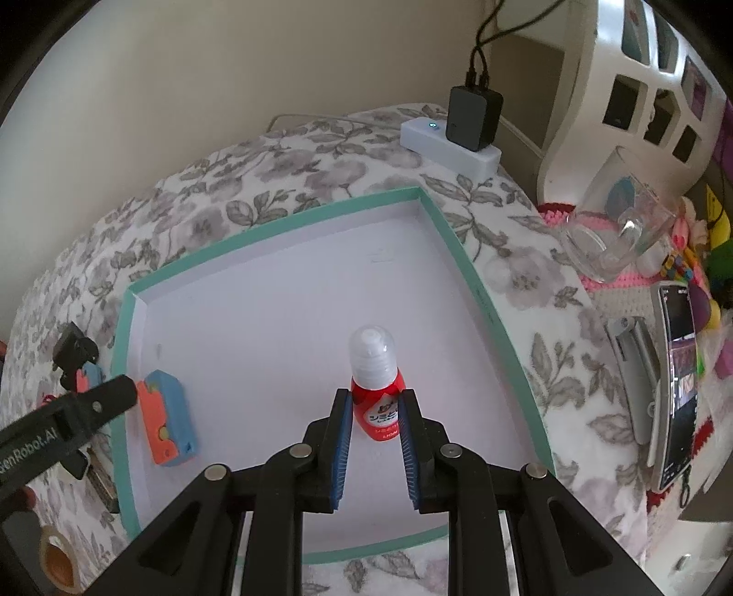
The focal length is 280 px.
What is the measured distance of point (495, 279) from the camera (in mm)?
197

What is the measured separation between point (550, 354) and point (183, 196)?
0.44 meters

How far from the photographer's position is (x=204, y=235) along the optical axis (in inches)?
9.72

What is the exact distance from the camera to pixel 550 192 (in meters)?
0.23

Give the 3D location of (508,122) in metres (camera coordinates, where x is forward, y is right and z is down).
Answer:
(0.301, 0.202, -0.296)

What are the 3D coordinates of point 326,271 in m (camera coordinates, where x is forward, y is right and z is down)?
(0.208, -0.033, -0.039)

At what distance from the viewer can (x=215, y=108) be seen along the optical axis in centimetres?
29.4

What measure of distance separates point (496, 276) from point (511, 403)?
97mm

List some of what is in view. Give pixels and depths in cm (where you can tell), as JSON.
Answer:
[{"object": "glass mug", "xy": [619, 225]}, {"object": "phone", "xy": [678, 385]}, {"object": "clear cap", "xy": [373, 357]}, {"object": "plugged adapter", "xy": [474, 117], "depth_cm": 19.6}, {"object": "orange-and-blue block", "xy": [167, 420], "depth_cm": 14.5}]

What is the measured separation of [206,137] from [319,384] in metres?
0.45

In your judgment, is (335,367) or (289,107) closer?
(335,367)

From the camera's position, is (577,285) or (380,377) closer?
(380,377)

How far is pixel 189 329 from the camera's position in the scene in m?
0.20

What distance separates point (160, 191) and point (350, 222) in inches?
13.85

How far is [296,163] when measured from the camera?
28.4 cm

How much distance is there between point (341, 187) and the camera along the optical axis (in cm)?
25.5

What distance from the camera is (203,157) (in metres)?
0.36

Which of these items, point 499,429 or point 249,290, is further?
point 249,290
